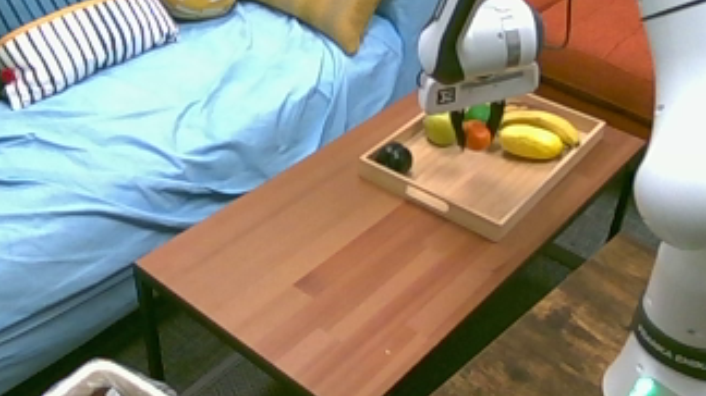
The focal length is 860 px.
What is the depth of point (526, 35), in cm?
121.7
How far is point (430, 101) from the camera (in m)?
1.394
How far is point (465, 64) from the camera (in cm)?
120.3
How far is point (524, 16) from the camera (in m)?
1.222
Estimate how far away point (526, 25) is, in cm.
121.8
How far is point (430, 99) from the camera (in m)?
1.391
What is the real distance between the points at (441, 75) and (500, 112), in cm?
27.0
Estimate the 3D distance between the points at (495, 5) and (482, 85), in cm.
19.1
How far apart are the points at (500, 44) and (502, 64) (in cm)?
3.0
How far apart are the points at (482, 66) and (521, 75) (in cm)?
21.8
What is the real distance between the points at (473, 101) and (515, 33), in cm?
21.8
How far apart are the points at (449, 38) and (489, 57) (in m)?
0.073
